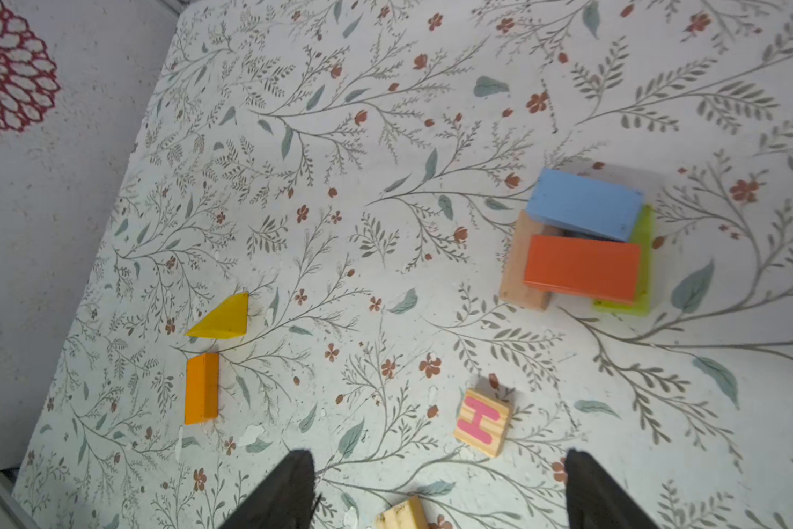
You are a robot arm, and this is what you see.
(1) Sideways move to line up with the tan bar at pixel <514, 280>, please. Give it in centimetres.
Solution: right by 5.1 cm
(2) From the fingertips, how far forward (along the gripper axis) is the tan bar at pixel <514, 280>? Give it in centimetres.
Solution: 14.4 cm
